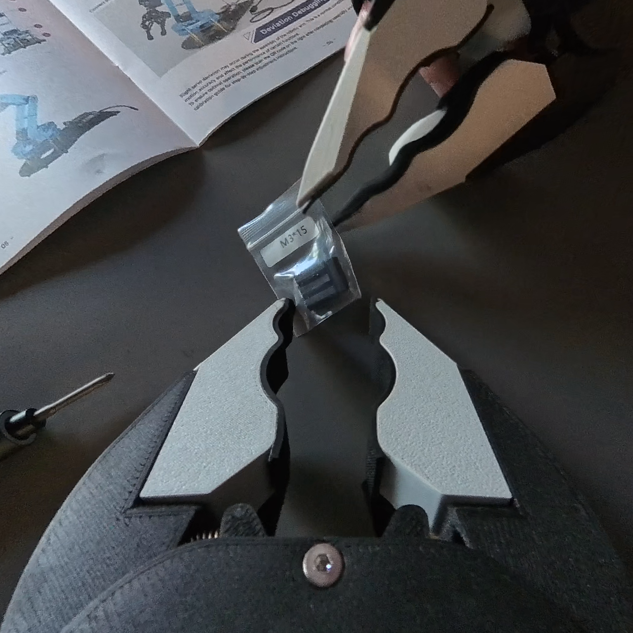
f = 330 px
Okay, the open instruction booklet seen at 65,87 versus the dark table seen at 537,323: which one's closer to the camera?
The dark table is closer.

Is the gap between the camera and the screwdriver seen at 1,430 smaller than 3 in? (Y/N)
N

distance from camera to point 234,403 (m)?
About 0.084 m from the camera.

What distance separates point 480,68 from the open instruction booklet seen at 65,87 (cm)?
Looks like 20.7 cm.

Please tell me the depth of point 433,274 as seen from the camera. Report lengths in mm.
That's 159 mm.

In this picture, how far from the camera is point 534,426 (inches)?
The camera is 5.3 in from point 534,426.

